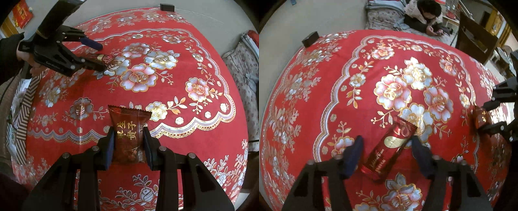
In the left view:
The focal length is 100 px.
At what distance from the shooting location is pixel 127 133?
4.09 inches

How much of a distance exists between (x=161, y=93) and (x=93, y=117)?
109 mm

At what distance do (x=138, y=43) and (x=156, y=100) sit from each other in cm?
14.7

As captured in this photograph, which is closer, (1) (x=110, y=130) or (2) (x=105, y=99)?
(1) (x=110, y=130)

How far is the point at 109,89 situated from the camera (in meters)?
0.162

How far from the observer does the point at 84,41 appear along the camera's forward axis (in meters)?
0.168

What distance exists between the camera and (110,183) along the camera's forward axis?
109mm

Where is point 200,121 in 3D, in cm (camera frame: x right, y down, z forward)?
(10.5, 2.3, 11.6)

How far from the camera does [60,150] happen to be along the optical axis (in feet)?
0.453

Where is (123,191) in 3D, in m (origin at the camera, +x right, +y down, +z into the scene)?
(-0.007, 0.118, 0.102)

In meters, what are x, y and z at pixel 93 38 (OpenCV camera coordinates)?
(-0.109, -0.209, 0.246)

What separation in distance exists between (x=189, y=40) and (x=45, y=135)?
40.8 cm

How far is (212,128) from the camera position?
108 millimetres

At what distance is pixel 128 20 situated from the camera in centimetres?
26.6

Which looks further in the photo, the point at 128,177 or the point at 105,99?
the point at 105,99

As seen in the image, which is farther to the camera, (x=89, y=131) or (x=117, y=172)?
(x=89, y=131)

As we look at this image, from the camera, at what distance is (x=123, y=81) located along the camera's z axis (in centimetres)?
16.3

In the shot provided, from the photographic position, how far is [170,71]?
0.154 meters

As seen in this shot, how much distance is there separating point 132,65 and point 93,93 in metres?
0.085

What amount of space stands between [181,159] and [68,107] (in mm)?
192

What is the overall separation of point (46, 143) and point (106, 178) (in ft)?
0.490
